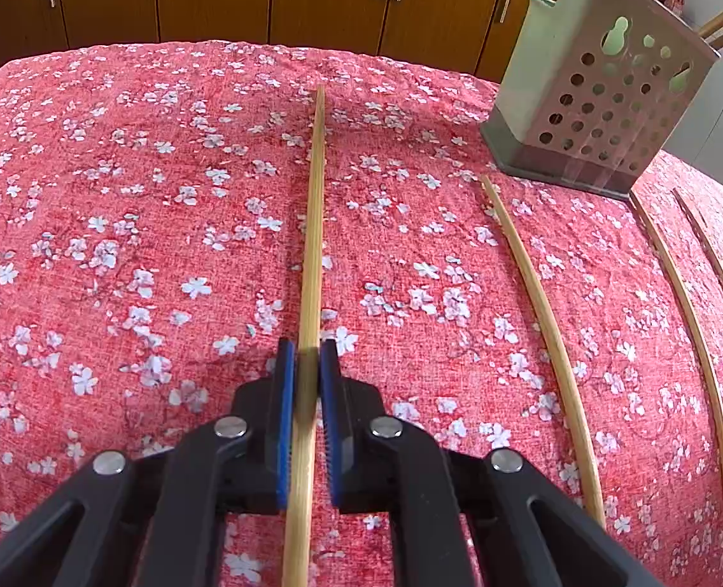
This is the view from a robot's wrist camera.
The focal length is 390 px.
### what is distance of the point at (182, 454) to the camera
2.6 inches

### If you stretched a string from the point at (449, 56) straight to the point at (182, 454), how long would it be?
58.5 inches

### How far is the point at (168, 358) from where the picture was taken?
4.8 inches

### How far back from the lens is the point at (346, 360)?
5.4 inches

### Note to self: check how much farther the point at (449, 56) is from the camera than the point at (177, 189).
41.0 inches

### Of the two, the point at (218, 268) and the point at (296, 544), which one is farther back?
the point at (218, 268)

